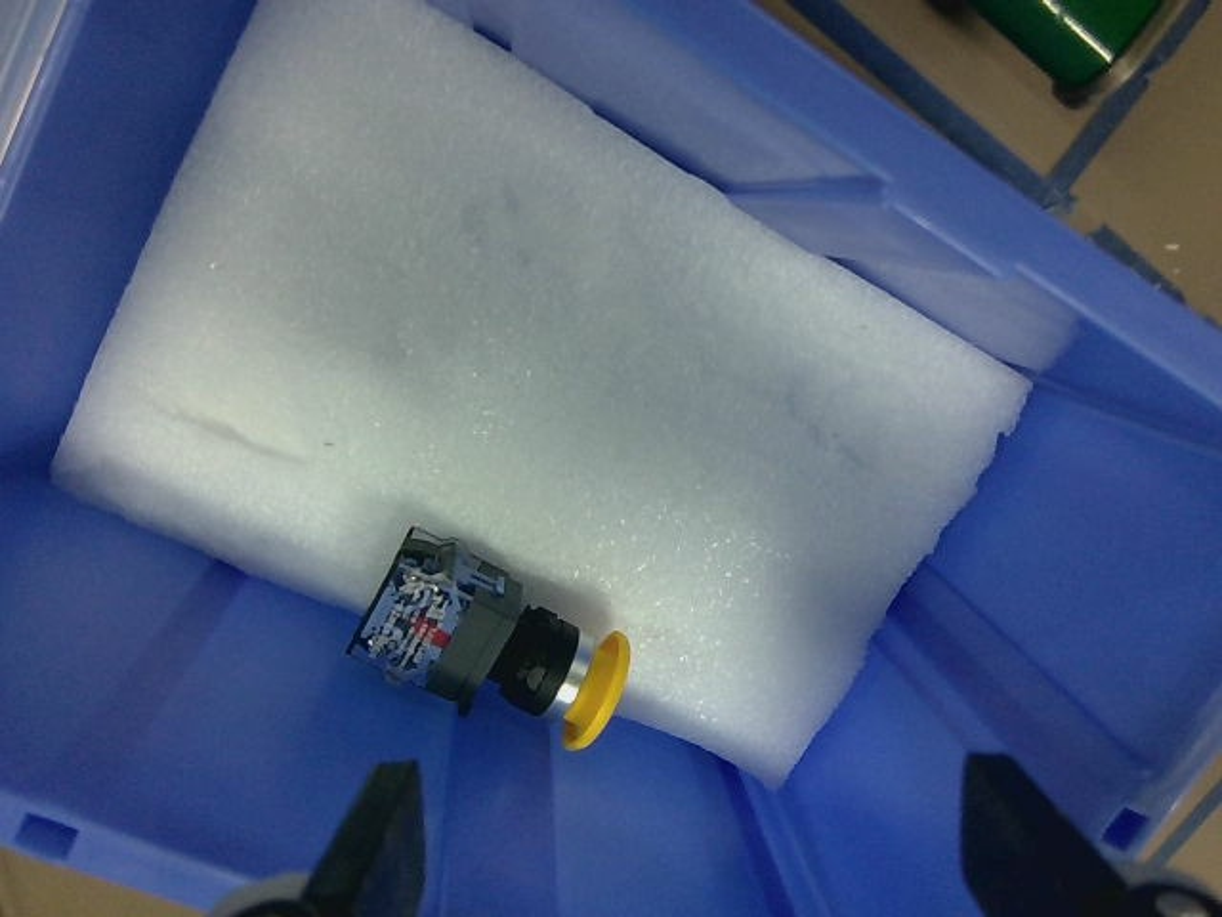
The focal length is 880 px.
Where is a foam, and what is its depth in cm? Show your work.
Pixel: (430, 300)
Edges: (162, 209), (916, 562)
Span in the image = sqrt((916 - 162)^2 + (562 - 209)^2) = 833 px
Physical span ≈ 25.5 cm
Distance = focal length * physical span / span in the image = 880 * 25.5 / 833 = 26.9 cm
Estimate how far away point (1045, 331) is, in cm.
20.3
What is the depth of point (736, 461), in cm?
28.2
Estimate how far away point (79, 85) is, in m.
0.20
